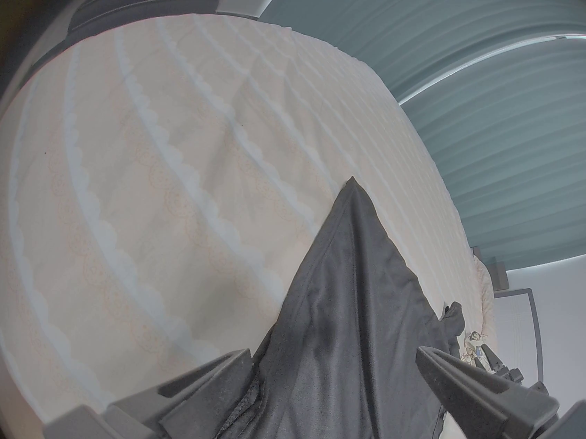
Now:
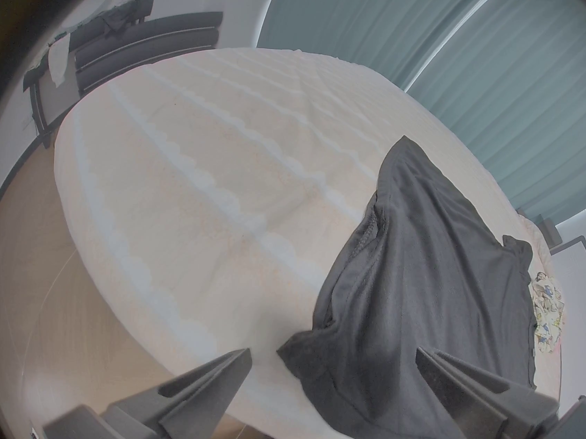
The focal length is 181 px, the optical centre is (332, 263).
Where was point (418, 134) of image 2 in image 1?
[390, 175]
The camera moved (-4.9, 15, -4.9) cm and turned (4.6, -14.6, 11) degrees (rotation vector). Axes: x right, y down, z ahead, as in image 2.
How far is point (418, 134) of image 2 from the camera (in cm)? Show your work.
In image 1: (390, 175)
Lens distortion: too large to triangulate
Estimated depth: about 39.6 cm
